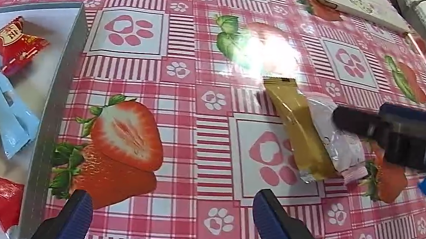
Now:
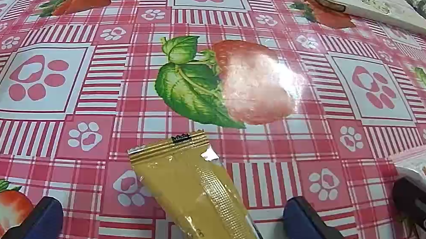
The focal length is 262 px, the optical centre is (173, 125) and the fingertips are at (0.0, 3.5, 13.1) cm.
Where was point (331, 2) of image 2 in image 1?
[326, 1]
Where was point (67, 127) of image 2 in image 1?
[164, 63]
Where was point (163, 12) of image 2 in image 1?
out of view
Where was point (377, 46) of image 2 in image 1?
[357, 36]
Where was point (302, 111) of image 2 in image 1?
[303, 70]
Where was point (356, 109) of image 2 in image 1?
[336, 74]
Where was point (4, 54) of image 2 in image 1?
[90, 11]
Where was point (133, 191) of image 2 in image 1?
[214, 102]
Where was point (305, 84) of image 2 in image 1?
[305, 55]
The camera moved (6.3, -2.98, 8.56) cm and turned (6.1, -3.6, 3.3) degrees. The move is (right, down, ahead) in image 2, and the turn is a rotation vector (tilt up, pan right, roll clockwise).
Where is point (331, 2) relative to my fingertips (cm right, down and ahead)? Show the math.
Match in image 1: (326, 1)
Lens distortion: too large to triangulate
Depth by eye ≈ 22.3 cm
Right of the camera ≈ 17.2 cm
Down from the camera ≈ -13.4 cm
From the fingertips = (right, down, depth) - fingertips = (17.2, -13.4, 22.3) - (0.0, 3.5, 13.1) = (17.2, -16.9, 9.2) cm
Would closing now pinch that exact spot? no
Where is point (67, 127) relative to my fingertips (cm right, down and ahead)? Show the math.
Match in image 1: (164, 63)
Lens distortion: small
With the camera's turn undone = (164, 63) rotated by (-6.1, 3.6, -3.3) degrees = (178, 92)
Disparity in x = 178 - 67 = 111 px
Pixels from centre = 178 - 173 = 5 px
Depth = (focal length · move right - pixels from centre · move ahead) / disparity = (262 · 6.3 - 5 · 8.56) / 111 = (1650.6 - 42.8) / 111 = 1607.8 / 111 = 14.5 cm
Right of the camera ≈ -6.2 cm
Down from the camera ≈ 0.1 cm
From the fingertips = (right, down, depth) - fingertips = (-6.2, 0.1, 14.5) - (0.0, 3.5, 13.1) = (-6.2, -3.4, 1.4) cm
Would closing now pinch that exact spot? no
